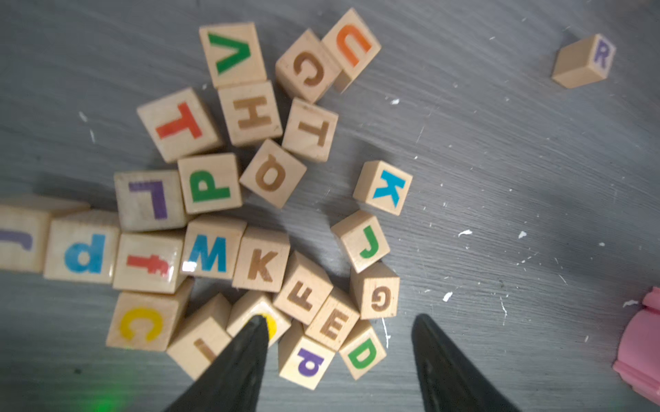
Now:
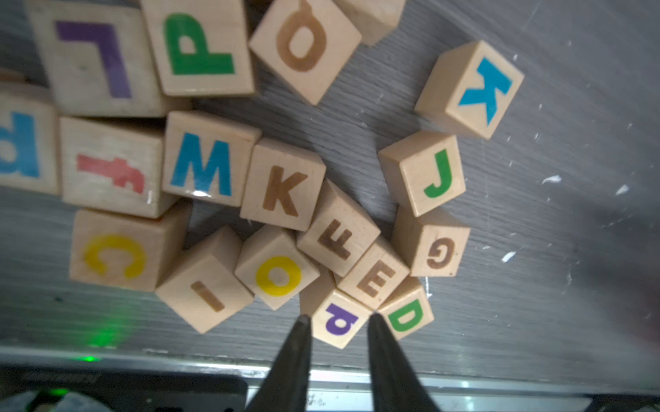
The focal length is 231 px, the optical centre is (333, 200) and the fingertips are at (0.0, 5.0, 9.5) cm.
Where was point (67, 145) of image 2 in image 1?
[123, 251]
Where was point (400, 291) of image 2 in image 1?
[355, 332]
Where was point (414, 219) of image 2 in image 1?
[358, 274]
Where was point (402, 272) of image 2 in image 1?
[354, 316]
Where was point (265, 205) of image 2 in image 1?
[249, 276]
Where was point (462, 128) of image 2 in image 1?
[379, 210]
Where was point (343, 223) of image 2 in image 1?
[304, 283]
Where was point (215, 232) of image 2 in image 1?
[211, 300]
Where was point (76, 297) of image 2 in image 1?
[93, 367]
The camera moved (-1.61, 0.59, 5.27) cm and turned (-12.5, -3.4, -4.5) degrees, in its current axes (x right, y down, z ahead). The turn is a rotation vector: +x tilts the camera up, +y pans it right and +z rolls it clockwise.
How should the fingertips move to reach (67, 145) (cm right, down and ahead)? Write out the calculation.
Match in image 1: (123, 251)
Lens distortion: small
With the camera's turn undone = (123, 251) rotated by (12.5, 3.4, 4.5) degrees = (149, 184)
Shift in x = 149 − 67 = 82 px
Pixels from centre = 149 − 333 = -184 px
Depth = (focal length × move right − pixels from centre × move ahead) ÷ shift = (231 × (-1.61) − (-184) × 5.27) ÷ 82 = (-371.91 − (-969.68)) ÷ 82 = 597.77 ÷ 82 = 7.3 cm
Right of the camera = (x − centre x) × depth ÷ focal length = (67 − 333) × 7.3 ÷ 231 = -8.4 cm
Down from the camera = (y − centre y) × depth ÷ focal length = (145 − 200) × 7.3 ÷ 231 = -1.7 cm
Offset = (right, down, depth) − fingertips = (-8.4, -1.7, 7.3) − (0.0, 5.0, 9.5) = (-8.4, -6.7, -2.2) cm
Between the fingers? no
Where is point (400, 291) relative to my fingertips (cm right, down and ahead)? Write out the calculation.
Match in image 1: (355, 332)
Lens distortion: small
With the camera's turn undone = (355, 332) rotated by (12.5, 3.4, 4.5) degrees = (359, 274)
Shift in x = 359 − 400 = -41 px
Pixels from centre = 359 − 333 = 26 px
Depth = (focal length × move right − pixels from centre × move ahead) ÷ shift = (231 × (-1.61) − 26 × 5.27) ÷ (-41) = (-371.91 − 137.02) ÷ (-41) = -508.93 ÷ (-41) = 12.4 cm
Right of the camera ≈ 3.6 cm
Down from the camera ≈ 4.6 cm
Offset = (right, down, depth) − fingertips = (3.6, 4.6, 12.4) − (0.0, 5.0, 9.5) = (3.6, -0.4, 2.9) cm
Between the fingers? no
